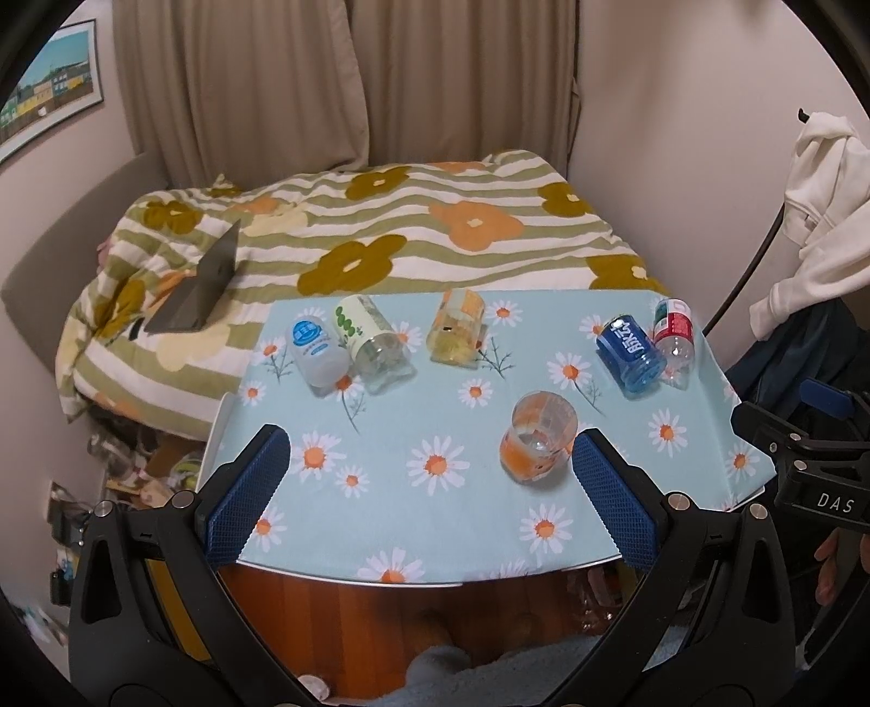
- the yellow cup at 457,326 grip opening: 6 cm.
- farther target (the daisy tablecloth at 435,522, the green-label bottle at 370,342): The green-label bottle.
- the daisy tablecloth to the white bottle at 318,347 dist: 23 cm.
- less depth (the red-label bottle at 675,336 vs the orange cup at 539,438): The orange cup.
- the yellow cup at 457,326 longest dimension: 10 cm.
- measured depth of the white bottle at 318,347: 37 cm.
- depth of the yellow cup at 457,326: 39 cm.
